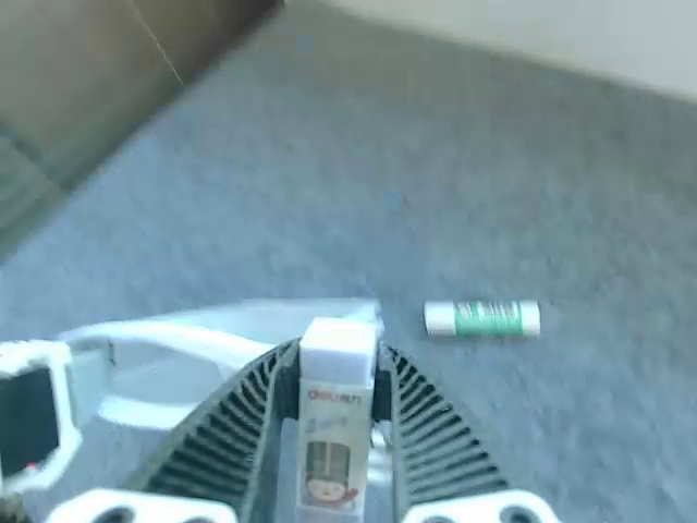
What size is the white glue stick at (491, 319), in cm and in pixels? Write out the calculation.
True size ≈ 8.2 cm
Edges: (424, 319), (540, 319)
Size in the image = 540 - 424 = 116 px
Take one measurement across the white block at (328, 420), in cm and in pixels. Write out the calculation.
True size ≈ 1.8 cm
Edges: (299, 420), (370, 421)
Size in the image = √((370 - 299)² + (421 - 420)²) = 71 px
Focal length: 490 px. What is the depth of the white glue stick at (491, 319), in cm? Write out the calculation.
Depth = focal length × true size / size in the image = 490 × 8.2 / 116 = 34.6 cm
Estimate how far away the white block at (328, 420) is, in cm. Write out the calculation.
Depth = focal length × true size / size in the image = 490 × 1.8 / 71 = 12.4 cm
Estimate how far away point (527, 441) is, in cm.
31.9
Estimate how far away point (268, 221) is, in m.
0.484
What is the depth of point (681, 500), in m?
0.280
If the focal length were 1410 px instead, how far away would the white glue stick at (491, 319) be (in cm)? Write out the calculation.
Depth = focal length × true size / size in the image = 1410 × 8.2 / 116 = 99.7 cm
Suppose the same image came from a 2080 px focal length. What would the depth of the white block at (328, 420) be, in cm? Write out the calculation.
Depth = focal length × true size / size in the image = 2080 × 1.8 / 71 = 52.7 cm
